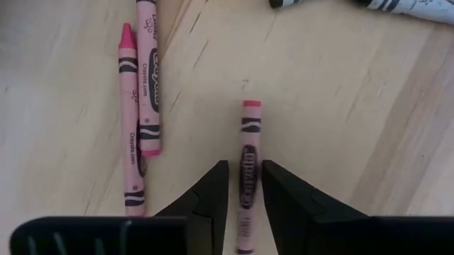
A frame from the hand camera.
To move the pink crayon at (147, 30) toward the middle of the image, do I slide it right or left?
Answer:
Right.
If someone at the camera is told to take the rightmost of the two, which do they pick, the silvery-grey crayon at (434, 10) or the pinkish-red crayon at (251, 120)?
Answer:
The silvery-grey crayon.
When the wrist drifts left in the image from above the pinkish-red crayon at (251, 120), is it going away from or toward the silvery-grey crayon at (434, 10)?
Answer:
Away from.
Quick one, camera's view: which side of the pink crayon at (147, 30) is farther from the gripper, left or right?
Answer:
Left.
